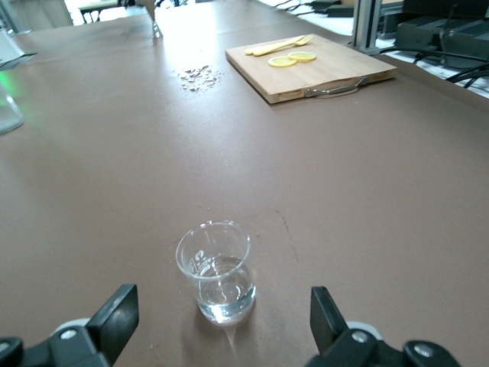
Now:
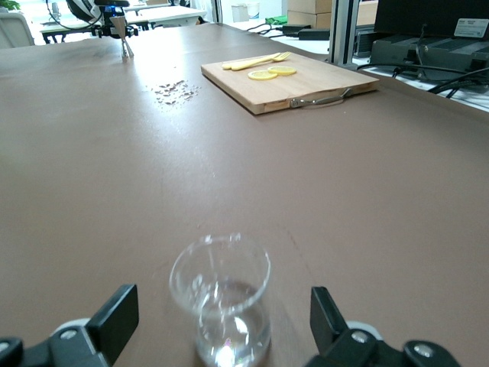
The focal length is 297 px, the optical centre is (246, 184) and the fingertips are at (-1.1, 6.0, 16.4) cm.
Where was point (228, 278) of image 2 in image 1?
[225, 253]
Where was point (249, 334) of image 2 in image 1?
[238, 294]
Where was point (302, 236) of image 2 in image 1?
[294, 221]
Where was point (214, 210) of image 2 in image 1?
[223, 195]
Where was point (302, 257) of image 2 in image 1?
[291, 239]
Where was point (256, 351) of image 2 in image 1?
[243, 307]
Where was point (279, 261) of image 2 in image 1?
[272, 243]
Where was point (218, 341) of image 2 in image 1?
[214, 299]
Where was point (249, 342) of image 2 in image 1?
[237, 300]
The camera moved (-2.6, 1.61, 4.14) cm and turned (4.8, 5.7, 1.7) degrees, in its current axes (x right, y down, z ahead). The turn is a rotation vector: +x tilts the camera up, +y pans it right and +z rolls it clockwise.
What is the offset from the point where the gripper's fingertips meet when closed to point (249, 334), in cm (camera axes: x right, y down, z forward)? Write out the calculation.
In image 1: (238, 294)
Lens distortion: small
With the camera's turn undone = (238, 294) rotated by (-4.8, -5.7, -1.7) degrees = (211, 325)
Disparity in x = 211 - 249 = -38 px
Pixels from centre = 211 - 246 = -35 px
Depth = (focal length * move right - pixels from centre * move ahead) / disparity = (297 * (-2.6) - (-35) * 4.14) / (-38) = (-772.2 - (-144.9)) / (-38) = -627.3 / (-38) = 16.5 cm
Right of the camera = (x - centre x) * depth / focal length = (249 - 246) * 16.5 / 297 = 0.2 cm
Down from the camera = (y - centre y) * depth / focal length = (334 - 184) * 16.5 / 297 = 8.3 cm
From the fingertips = (right, down, depth) - fingertips = (0.2, 8.3, 16.5) - (-1.1, 6.0, 16.4) = (1.3, 2.3, 0.1) cm
Would closing now pinch that exact spot? no
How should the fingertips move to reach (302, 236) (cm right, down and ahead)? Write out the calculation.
In image 1: (294, 221)
Lens distortion: small
With the camera's turn undone = (294, 221) rotated by (-4.8, -5.7, -1.7) degrees = (266, 245)
Disparity in x = 266 - 302 = -36 px
Pixels from centre = 266 - 246 = 20 px
Depth = (focal length * move right - pixels from centre * move ahead) / disparity = (297 * (-2.6) - 20 * 4.14) / (-36) = (-772.2 - 82.8) / (-36) = -855 / (-36) = 23.8 cm
Right of the camera = (x - centre x) * depth / focal length = (302 - 246) * 23.8 / 297 = 4.5 cm
Down from the camera = (y - centre y) * depth / focal length = (236 - 184) * 23.8 / 297 = 4.2 cm
From the fingertips = (right, down, depth) - fingertips = (4.5, 4.2, 23.8) - (-1.1, 6.0, 16.4) = (5.6, -1.8, 7.4) cm
Would closing now pinch that exact spot? no
